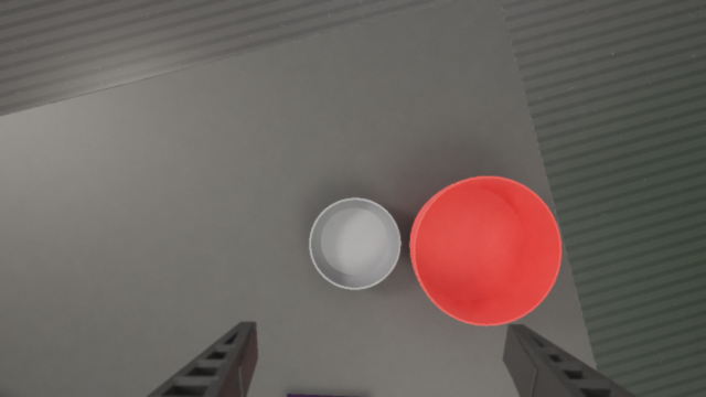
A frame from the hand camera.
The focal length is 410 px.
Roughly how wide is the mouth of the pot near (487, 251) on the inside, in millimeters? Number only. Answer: 140
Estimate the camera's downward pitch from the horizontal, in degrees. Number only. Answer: 88
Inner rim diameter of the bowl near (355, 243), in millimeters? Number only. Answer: 91
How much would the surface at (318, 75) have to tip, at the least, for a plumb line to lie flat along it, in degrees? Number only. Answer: 90
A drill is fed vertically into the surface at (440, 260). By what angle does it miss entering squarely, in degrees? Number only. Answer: 0
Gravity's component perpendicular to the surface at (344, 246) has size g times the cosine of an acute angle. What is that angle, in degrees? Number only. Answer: 0
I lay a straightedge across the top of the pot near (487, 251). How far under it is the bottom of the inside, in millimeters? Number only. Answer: 60
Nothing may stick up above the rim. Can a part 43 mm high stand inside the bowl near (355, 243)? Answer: no
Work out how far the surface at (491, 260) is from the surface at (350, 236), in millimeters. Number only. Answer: 159
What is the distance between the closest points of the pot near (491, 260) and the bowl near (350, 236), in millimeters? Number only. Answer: 10
